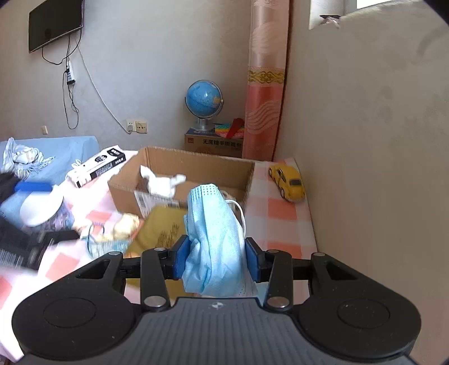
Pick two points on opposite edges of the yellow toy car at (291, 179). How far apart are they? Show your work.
Actual size ≈ 5.3 cm
Endpoints: (278, 187), (300, 174)
Size in pixels = √((300 − 278)² + (187 − 174)²) = 26 px
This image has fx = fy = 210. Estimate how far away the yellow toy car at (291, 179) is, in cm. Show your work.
Distance = focal length × actual size / size in pixels = 210 × 5.3 / 26 = 42.8 cm
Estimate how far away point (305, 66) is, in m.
0.452
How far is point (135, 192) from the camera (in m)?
0.302
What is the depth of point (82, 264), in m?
0.261
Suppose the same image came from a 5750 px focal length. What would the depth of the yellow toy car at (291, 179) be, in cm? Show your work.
Distance = focal length × actual size / size in pixels = 5750 × 5.3 / 26 = 1172.1 cm
